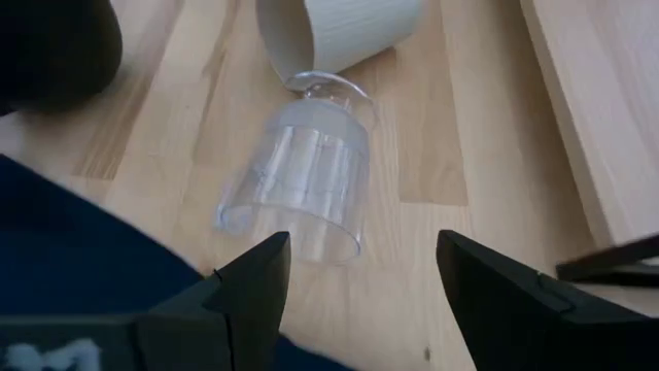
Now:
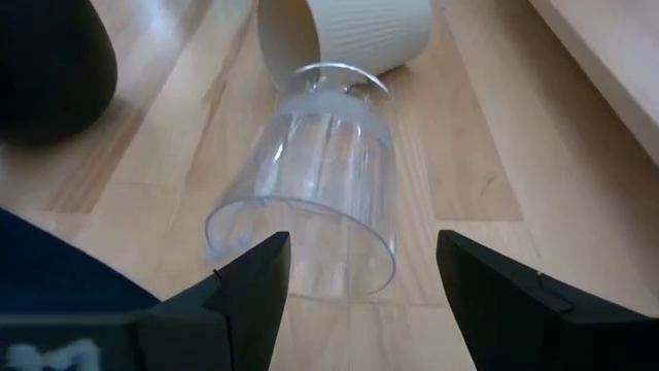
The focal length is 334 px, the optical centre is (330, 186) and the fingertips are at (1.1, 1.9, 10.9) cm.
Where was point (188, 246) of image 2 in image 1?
[200, 216]
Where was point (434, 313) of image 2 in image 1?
[389, 276]
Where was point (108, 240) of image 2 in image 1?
[132, 205]
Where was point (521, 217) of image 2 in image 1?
[467, 203]
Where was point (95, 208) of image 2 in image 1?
[117, 176]
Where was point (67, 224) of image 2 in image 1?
[95, 188]
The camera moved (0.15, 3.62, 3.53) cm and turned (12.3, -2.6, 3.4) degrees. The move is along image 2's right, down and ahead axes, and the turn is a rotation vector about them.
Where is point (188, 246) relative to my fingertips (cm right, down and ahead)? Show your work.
In image 1: (200, 216)
Lens distortion: small
With the camera's turn undone = (200, 216) rotated by (-12.3, 2.6, -3.4) degrees = (216, 297)
Disparity in y = 297 - 246 = 51 px
Pixels from centre = 297 - 186 = 111 px
Depth = (focal length · move down - pixels from centre · move ahead) / disparity = (334 · 3.62 - 111 · 3.53) / 51 = (1209.08 - 391.83) / 51 = 817.25 / 51 = 16.0 cm
Right of the camera = (x - centre x) · depth / focal length = (188 - 330) · 16.0 / 334 = -6.8 cm
Down from the camera = (y - centre y) · depth / focal length = (246 - 186) · 16.0 / 334 = 2.9 cm
From the fingertips = (right, down, depth) - fingertips = (-6.8, 2.9, 16.0) - (1.1, 1.9, 10.9) = (-7.9, 1.0, 5.1) cm
Between the fingers? no
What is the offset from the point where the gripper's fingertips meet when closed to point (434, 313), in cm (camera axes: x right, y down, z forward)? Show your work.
In image 1: (389, 276)
Lens distortion: small
With the camera's turn undone = (389, 276) rotated by (-12.3, 2.6, -3.4) degrees = (419, 356)
Disparity in y = 356 - 313 = 43 px
Pixels from centre = 356 - 186 = 170 px
Depth = (focal length · move down - pixels from centre · move ahead) / disparity = (334 · 3.62 - 170 · 3.53) / 43 = (1209.08 - 600.1) / 43 = 608.98 / 43 = 14.2 cm
Right of the camera = (x - centre x) · depth / focal length = (434 - 330) · 14.2 / 334 = 4.4 cm
Down from the camera = (y - centre y) · depth / focal length = (313 - 186) · 14.2 / 334 = 5.4 cm
From the fingertips = (right, down, depth) - fingertips = (4.4, 5.4, 14.2) - (1.1, 1.9, 10.9) = (3.3, 3.5, 3.3) cm
Between the fingers? no
